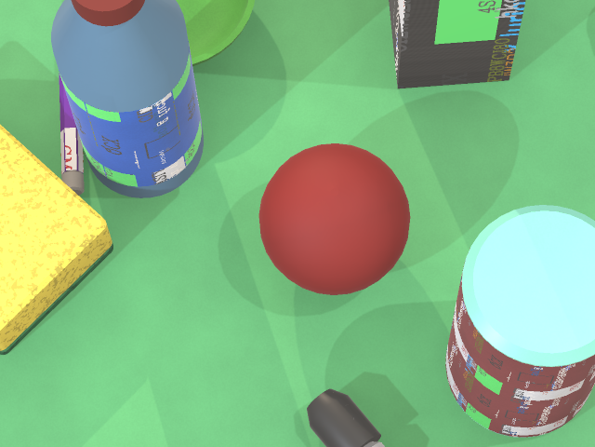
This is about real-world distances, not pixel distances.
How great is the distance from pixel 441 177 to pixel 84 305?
174 millimetres

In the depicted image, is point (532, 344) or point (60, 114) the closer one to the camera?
point (532, 344)

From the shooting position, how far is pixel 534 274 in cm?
74.8

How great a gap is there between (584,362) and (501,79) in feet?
0.665

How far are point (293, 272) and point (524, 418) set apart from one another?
0.117m

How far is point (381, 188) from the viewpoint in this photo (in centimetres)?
82.8

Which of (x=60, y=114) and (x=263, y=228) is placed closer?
(x=263, y=228)

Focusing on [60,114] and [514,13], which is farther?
[60,114]

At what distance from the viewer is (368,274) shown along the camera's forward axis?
833 mm

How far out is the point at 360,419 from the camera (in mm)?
835

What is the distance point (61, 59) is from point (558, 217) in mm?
210

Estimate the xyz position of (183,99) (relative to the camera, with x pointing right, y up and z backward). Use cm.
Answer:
(-4.8, 5.3, -82.1)

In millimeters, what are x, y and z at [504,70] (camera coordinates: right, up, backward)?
(96, 71, -897)

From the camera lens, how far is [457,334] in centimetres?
78.8

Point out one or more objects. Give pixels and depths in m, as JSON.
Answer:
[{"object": "can", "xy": [525, 322], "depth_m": 0.741}]

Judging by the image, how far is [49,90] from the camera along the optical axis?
912 mm

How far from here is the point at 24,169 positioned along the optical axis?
861 mm

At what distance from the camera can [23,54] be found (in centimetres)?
91.8
